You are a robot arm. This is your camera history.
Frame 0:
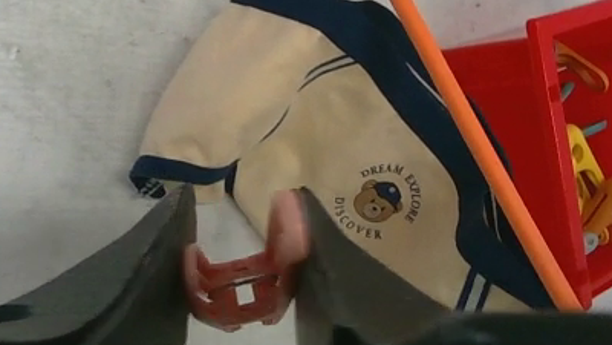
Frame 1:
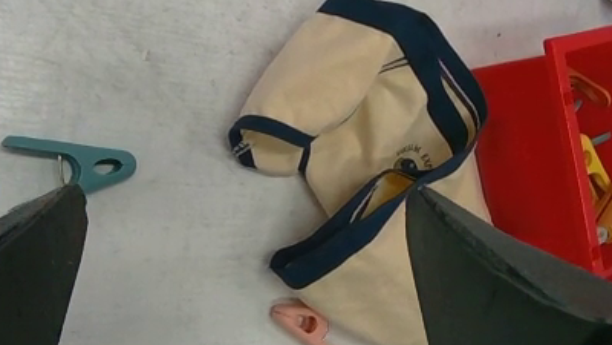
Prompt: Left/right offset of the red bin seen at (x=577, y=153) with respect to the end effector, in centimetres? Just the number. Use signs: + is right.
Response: 17.6

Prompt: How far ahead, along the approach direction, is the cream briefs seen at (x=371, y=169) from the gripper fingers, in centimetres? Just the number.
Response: 11.0

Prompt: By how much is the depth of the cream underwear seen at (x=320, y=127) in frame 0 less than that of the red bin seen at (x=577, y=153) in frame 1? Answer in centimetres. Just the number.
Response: 7.5

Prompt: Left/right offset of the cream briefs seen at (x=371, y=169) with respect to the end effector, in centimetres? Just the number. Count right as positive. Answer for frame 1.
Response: 5.9

